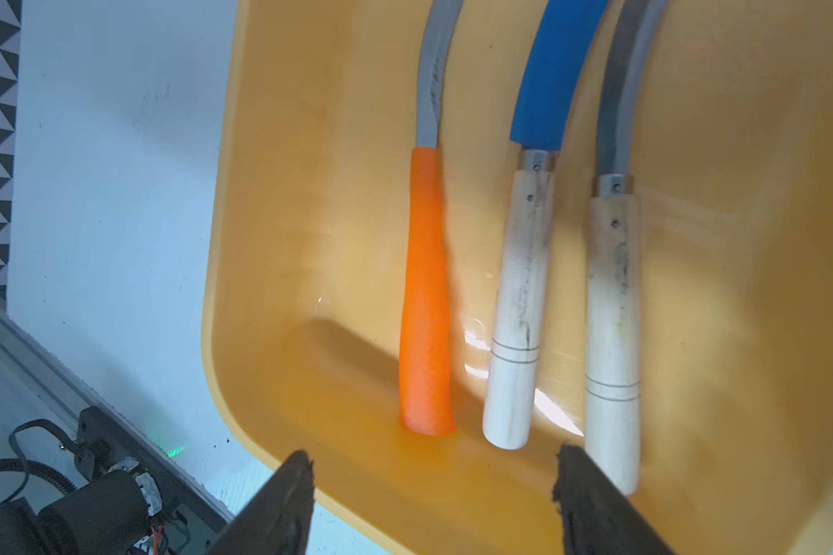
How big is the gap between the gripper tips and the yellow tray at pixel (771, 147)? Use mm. 167 millimetres in a straight line.
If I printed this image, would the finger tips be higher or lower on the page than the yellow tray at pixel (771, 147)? In the image, the finger tips appear lower than the yellow tray at pixel (771, 147).
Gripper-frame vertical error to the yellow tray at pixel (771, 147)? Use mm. It's 61 millimetres up.
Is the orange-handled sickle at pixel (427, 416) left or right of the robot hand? Confirmed: right.
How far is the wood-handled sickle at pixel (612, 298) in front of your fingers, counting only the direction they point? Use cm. Approximately 6.6 centimetres.
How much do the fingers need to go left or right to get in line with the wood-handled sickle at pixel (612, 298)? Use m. From here, 0.084 metres right.
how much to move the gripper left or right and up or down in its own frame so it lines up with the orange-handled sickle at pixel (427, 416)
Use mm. You'd move 12 millimetres right and 70 millimetres down.
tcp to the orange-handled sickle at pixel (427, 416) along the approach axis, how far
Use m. 0.075 metres or so.
